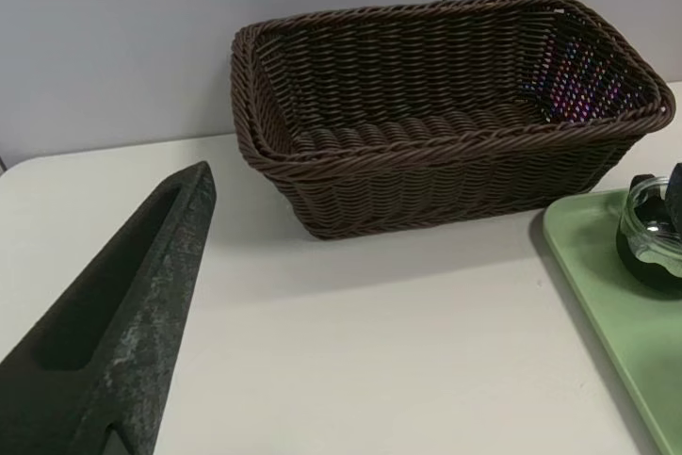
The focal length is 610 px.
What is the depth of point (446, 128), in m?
0.540
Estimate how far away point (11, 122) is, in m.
0.511
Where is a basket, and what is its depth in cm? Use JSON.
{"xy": [431, 114], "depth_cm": 56.0}
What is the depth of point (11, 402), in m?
0.068
